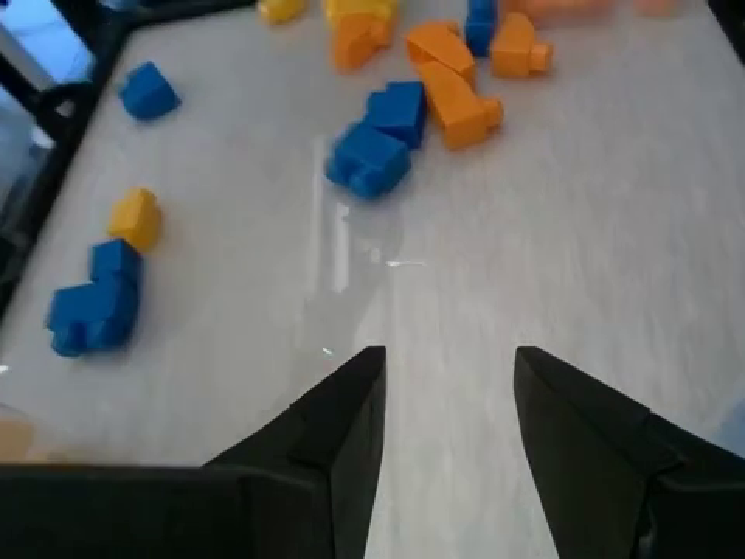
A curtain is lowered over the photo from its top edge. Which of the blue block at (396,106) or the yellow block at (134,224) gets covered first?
The blue block.

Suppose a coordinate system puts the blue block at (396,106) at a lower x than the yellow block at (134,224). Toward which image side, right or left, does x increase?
Left.

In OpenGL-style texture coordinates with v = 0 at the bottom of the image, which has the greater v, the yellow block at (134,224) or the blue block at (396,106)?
The blue block.

